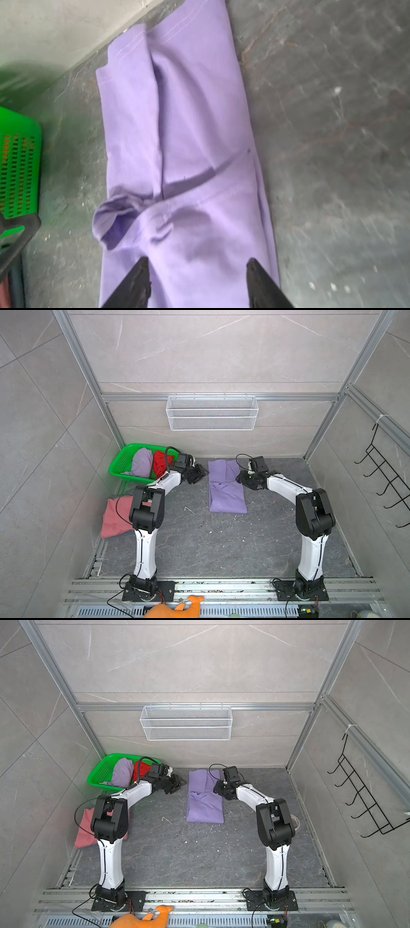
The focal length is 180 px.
<question>The gripper needs to line up with the green basket at (1, 168); what side-to-side move does that take? Round it.</question>
<answer>Laterally, the green basket at (1, 168) lies away from the gripper tips by 32 centimetres left.</answer>
<question>Measured only along the gripper's pointing direction, how far away from the fingertips is the green basket at (1, 168)? Round it.</question>
<answer>Moving straight along its axis, the tool tip reaches the level of the green basket at (1, 168) after 20 centimetres.</answer>
